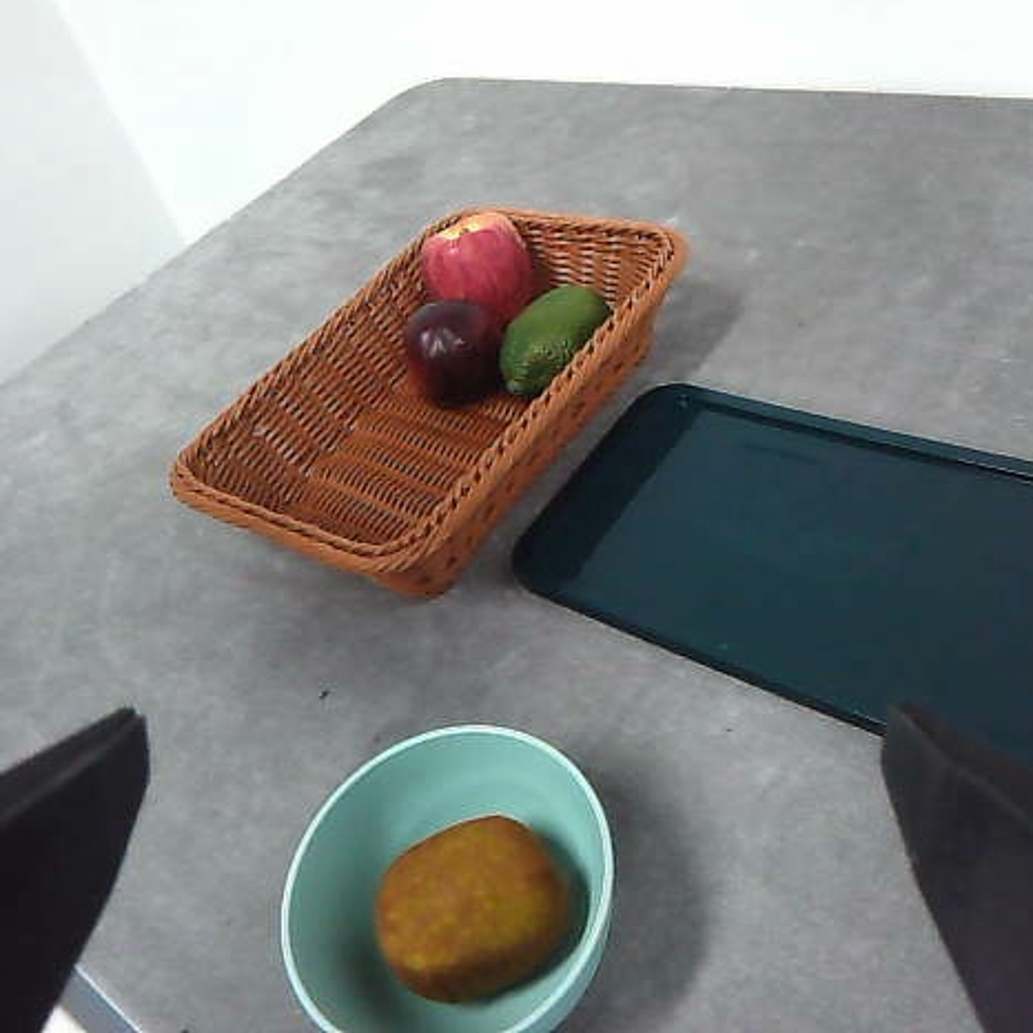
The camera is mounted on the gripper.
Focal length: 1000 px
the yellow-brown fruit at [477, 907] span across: 0.07 metres.
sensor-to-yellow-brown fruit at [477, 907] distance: 0.35 metres.
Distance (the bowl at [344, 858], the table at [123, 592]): 0.28 metres.
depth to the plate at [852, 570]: 0.46 metres.
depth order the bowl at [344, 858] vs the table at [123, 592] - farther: The table.
